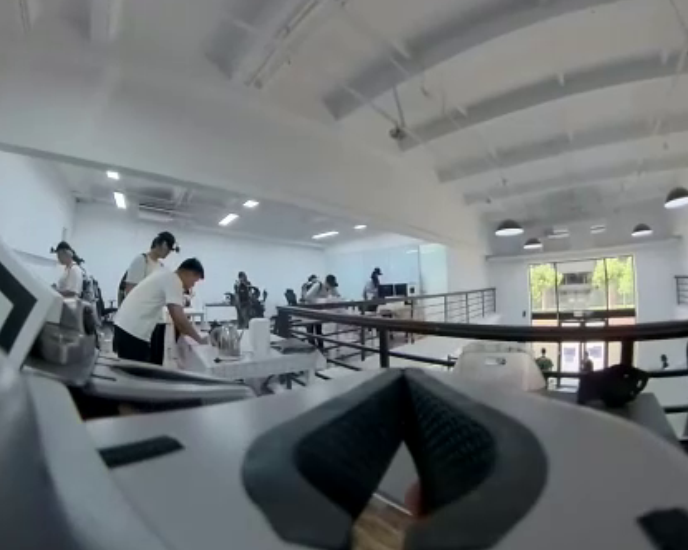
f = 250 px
> nearer the camera? the spot at pixel [453, 181] or the spot at pixel [315, 48]
The spot at pixel [315, 48].
> is the spot at pixel [451, 156] more distant from the lens than the spot at pixel [302, 100]
Write 1 for yes and 0 for no.
1
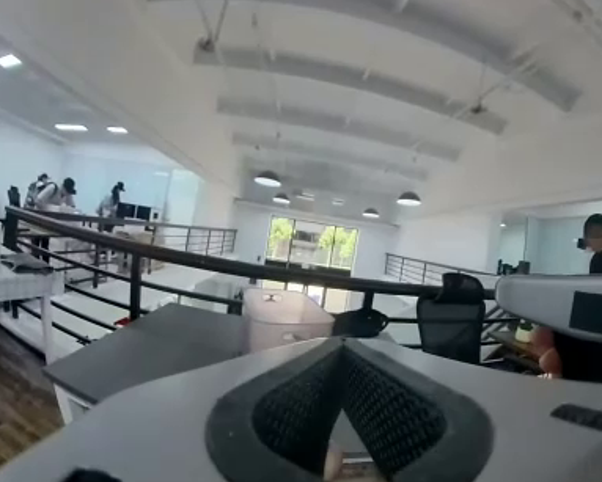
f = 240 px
> nearer the camera? the spot at pixel [256, 65] or the spot at pixel [283, 242]
The spot at pixel [256, 65].
> is the spot at pixel [395, 66] more distant from the lens than the spot at pixel [455, 30]
Write 1 for yes and 0 for no.
1
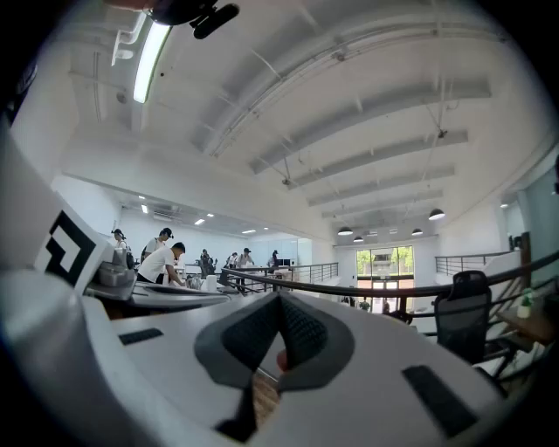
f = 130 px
> nearer the camera? the spot at pixel [189, 187] or the spot at pixel [269, 175]
The spot at pixel [189, 187].
> is the spot at pixel [264, 181] more distant from the lens than the spot at pixel [231, 201]
Write 1 for yes and 0 for no.
1
